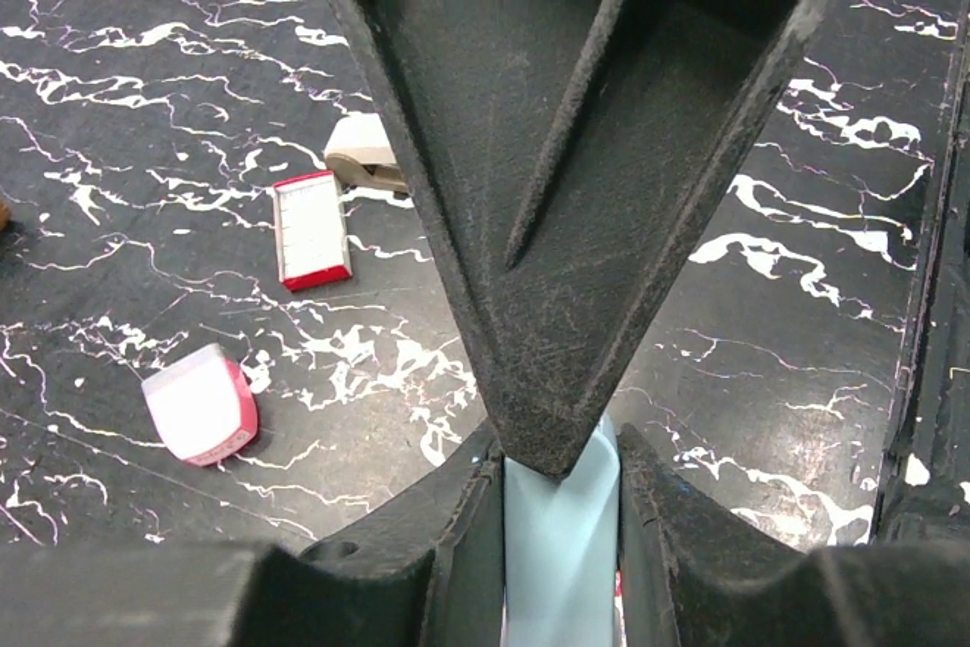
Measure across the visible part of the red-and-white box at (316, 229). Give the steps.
Physical size: about 3.9 cm
Endpoints: (277, 235), (344, 226)
Apparent size = sqrt((344 - 277)^2 + (235 - 226)^2) = 68 px
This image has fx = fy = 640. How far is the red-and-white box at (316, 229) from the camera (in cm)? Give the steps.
Depth = focal length * physical size / apparent size = 640 * 3.9 / 68 = 36.7 cm
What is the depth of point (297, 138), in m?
0.403
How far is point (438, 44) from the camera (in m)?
0.091
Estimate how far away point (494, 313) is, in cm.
10.0
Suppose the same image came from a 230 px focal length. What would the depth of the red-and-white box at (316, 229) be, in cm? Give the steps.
Depth = focal length * physical size / apparent size = 230 * 3.9 / 68 = 13.2 cm
